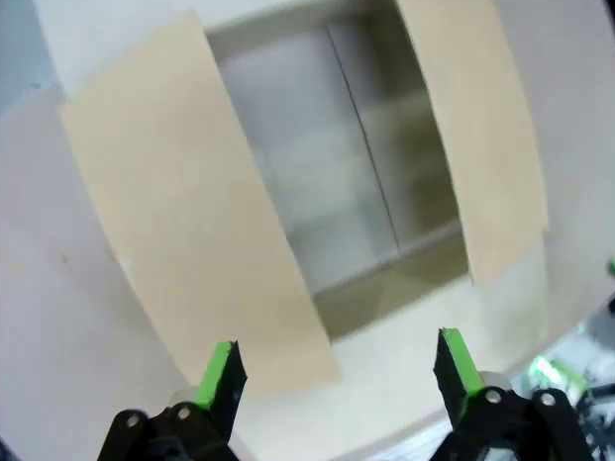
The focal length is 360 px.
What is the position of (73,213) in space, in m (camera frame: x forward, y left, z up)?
(0.307, 0.234, 0.018)

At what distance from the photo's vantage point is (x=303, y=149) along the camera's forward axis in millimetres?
338

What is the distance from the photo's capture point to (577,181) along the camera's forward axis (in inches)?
16.64

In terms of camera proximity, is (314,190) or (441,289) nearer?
(441,289)

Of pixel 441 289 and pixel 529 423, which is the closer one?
pixel 529 423

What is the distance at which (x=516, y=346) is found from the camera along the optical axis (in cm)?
32.5

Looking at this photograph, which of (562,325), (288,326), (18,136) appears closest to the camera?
(288,326)

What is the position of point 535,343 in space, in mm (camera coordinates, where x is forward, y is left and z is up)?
(333, -256, -126)

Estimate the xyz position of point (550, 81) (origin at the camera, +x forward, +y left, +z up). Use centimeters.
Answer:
(38.1, -33.0, 20.5)

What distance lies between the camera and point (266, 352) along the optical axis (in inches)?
9.03

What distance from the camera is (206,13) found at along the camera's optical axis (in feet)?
0.690

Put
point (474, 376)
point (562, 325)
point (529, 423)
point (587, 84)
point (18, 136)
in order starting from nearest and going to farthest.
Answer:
point (529, 423) → point (474, 376) → point (18, 136) → point (587, 84) → point (562, 325)

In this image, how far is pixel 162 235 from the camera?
216 millimetres

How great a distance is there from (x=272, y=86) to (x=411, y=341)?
0.264 metres

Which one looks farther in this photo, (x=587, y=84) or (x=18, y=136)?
(x=587, y=84)

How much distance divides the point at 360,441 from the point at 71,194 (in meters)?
0.378

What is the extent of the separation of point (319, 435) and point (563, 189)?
1.473 feet

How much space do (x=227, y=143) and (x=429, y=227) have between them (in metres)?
0.264

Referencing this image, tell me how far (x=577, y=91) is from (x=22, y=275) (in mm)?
762

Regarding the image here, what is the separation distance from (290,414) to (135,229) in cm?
20.4

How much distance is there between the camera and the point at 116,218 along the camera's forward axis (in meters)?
0.219

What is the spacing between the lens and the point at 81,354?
13.22 inches

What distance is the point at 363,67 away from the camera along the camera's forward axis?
33.1cm
